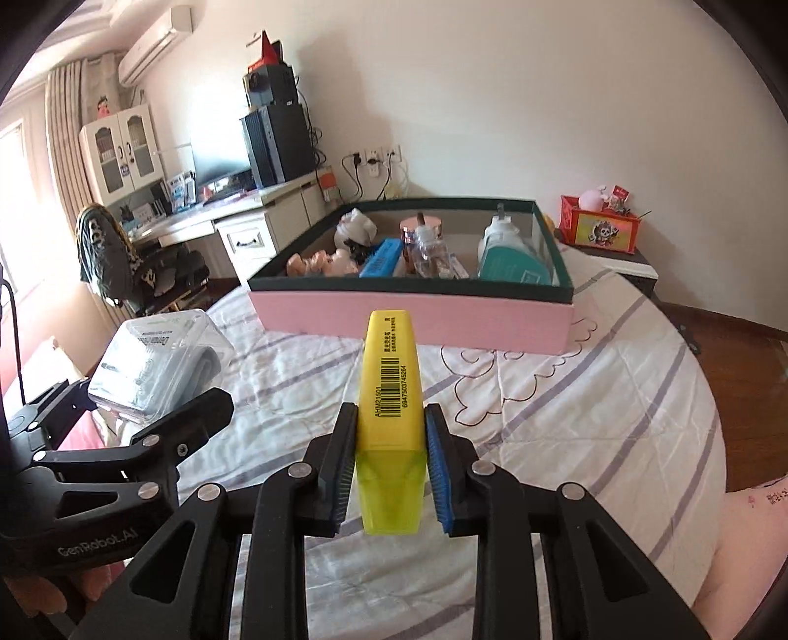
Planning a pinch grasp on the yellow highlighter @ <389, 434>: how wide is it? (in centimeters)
2.4 centimeters
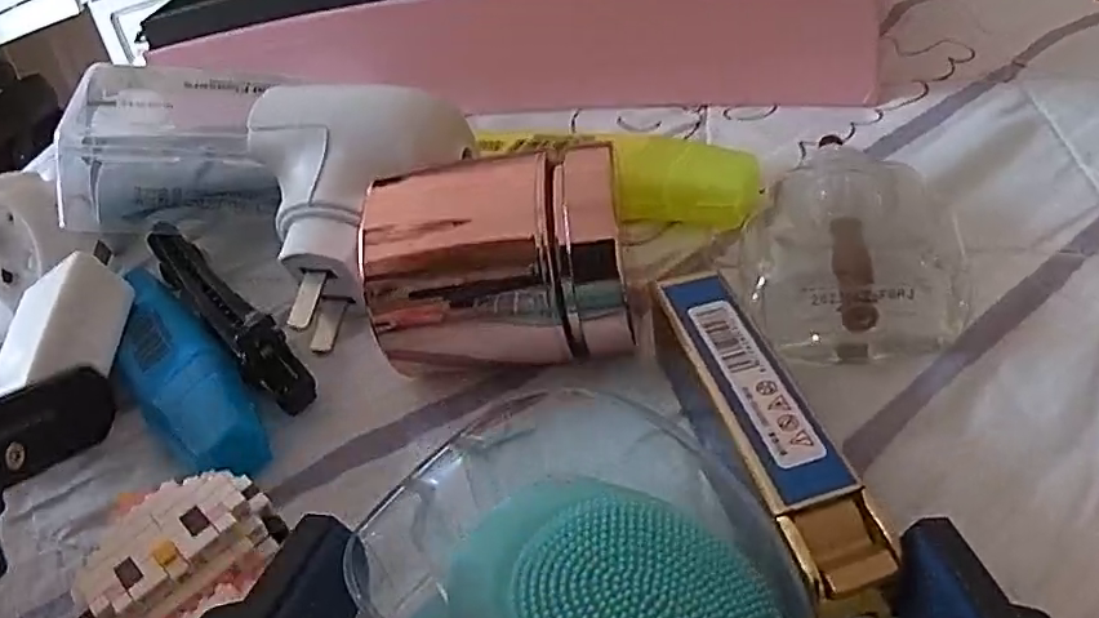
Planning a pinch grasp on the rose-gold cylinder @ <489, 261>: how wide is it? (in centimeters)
4.9 centimeters
